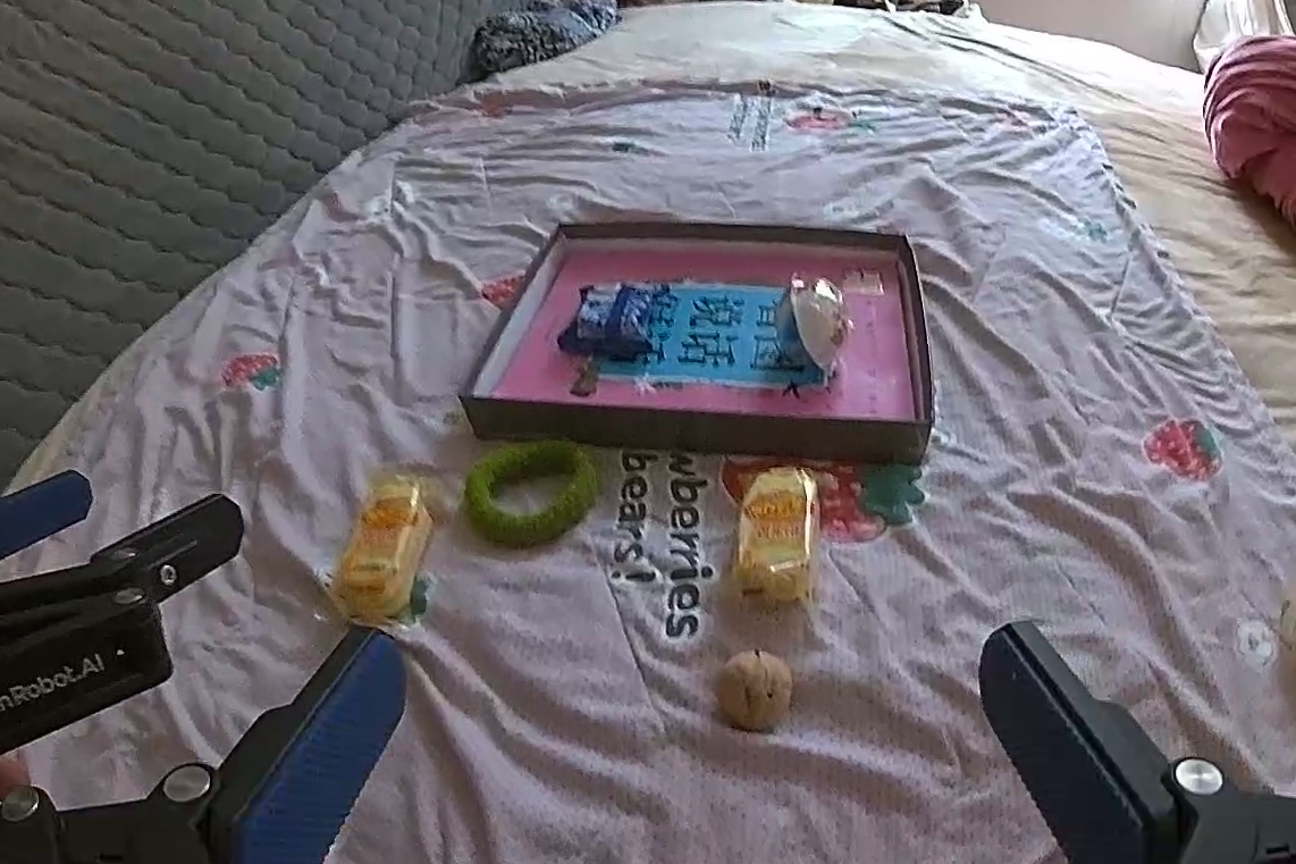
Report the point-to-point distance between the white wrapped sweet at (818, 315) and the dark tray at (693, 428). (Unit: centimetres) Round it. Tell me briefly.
Estimated: 11 cm.
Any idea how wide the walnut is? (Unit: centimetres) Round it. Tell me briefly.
I'd estimate 3 cm.
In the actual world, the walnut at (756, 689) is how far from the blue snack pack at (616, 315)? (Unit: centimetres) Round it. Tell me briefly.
About 30 cm.
